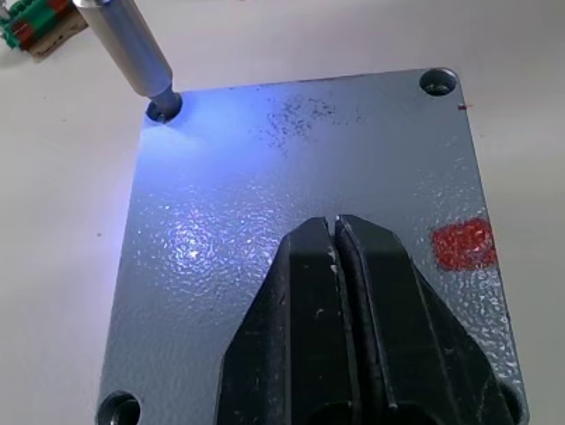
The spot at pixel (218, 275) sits 10.5 cm from the camera.
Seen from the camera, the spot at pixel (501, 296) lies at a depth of 9.6 cm.
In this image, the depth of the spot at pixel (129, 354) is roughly 10.0 cm.
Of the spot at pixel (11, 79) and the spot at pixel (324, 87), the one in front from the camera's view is the spot at pixel (324, 87).
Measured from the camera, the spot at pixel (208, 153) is 11.9 cm away.
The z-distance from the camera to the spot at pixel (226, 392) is 6.5 cm.
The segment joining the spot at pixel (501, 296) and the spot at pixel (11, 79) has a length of 21.0 cm.
